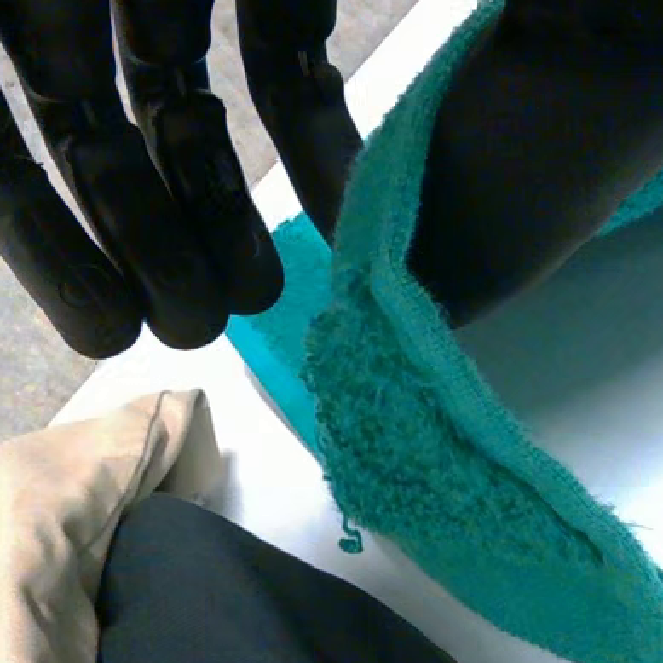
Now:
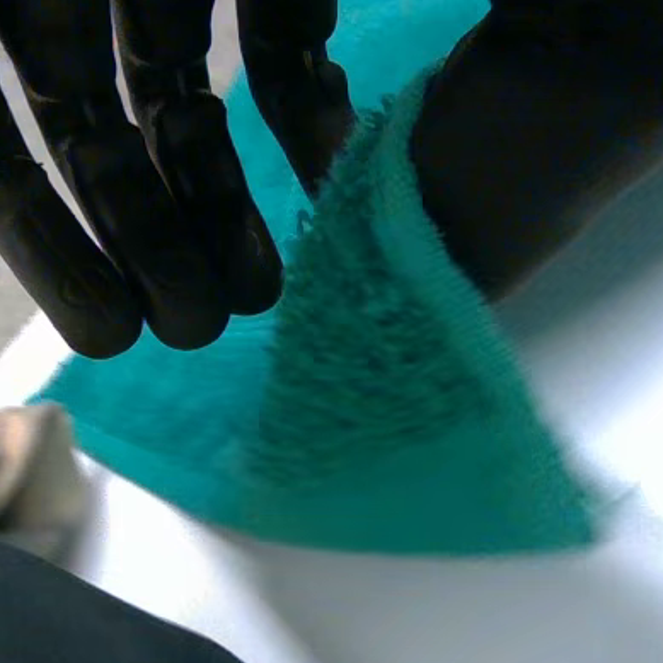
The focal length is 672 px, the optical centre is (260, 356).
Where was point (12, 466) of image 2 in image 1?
[170, 440]
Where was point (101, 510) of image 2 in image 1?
[231, 485]
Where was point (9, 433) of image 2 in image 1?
[163, 412]
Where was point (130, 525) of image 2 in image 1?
[260, 499]
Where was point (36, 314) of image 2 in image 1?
hidden
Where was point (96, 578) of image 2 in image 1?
hidden
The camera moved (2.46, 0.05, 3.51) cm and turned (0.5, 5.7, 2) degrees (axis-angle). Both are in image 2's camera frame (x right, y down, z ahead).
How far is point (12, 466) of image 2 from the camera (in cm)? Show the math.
In image 1: (170, 440)
Lens distortion: small
Without the rotation = (170, 440) rotated by (-0.5, -5.7, -2) degrees = (104, 452)
Shift in x = 104 − 12 = 92 px
Pixels from centre = 104 − 260 = -156 px
Depth = (focal length × move right − pixels from centre × move ahead) ÷ shift = (672 × 2.46 − (-156) × 3.51) ÷ 92 = (1653.12 − (-547.56)) ÷ 92 = 2200.68 ÷ 92 = 23.9 cm
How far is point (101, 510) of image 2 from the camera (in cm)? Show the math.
In image 1: (231, 485)
Lens distortion: small
Without the rotation = (231, 485) rotated by (-0.5, -5.7, -2) degrees = (168, 494)
Shift in x = 168 − 101 = 67 px
Pixels from centre = 168 − 260 = -92 px
Depth = (focal length × move right − pixels from centre × move ahead) ÷ shift = (672 × 2.46 − (-92) × 3.51) ÷ 67 = (1653.12 − (-322.92)) ÷ 67 = 1976.04 ÷ 67 = 29.5 cm
